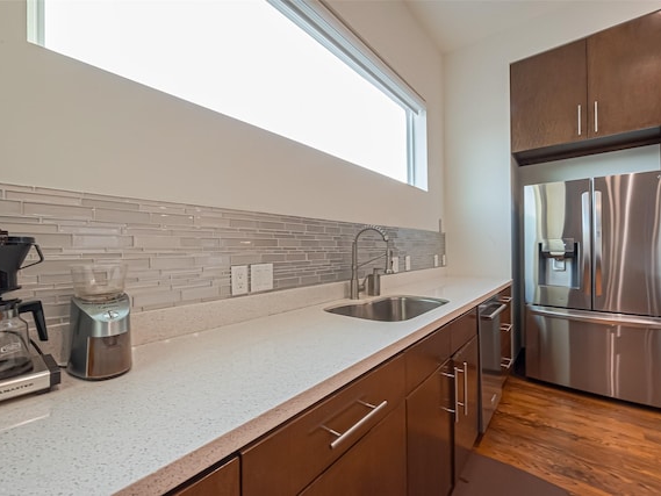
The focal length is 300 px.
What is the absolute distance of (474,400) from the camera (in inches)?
59.8

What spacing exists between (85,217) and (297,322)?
0.71 m

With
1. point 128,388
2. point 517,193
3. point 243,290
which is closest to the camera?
point 128,388

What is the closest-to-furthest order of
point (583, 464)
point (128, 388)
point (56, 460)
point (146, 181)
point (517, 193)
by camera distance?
point (56, 460) < point (128, 388) < point (146, 181) < point (583, 464) < point (517, 193)

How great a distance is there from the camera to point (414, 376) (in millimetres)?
967

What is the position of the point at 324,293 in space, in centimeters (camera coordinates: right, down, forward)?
(-3, 23, 150)

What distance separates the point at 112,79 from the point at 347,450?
111 cm

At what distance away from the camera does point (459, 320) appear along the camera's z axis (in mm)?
1317

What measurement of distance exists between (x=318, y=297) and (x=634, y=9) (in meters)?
2.93

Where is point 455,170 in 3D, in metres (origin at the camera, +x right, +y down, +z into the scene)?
(1.20, -0.74, 2.92)

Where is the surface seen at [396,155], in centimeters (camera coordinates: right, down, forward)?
(53, -76, 247)

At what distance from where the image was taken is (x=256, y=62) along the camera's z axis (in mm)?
1334

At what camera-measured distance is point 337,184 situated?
1.59m

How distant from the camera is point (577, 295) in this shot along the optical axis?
7.24 feet

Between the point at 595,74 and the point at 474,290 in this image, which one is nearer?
the point at 474,290

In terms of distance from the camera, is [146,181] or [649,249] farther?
[649,249]

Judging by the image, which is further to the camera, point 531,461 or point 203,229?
point 531,461

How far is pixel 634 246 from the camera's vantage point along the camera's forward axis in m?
2.02

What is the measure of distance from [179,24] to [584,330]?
2939 millimetres

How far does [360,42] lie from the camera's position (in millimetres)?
1785

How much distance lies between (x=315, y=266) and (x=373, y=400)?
775 millimetres

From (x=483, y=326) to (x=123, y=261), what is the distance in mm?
1630

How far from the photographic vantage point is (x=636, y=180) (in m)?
2.01
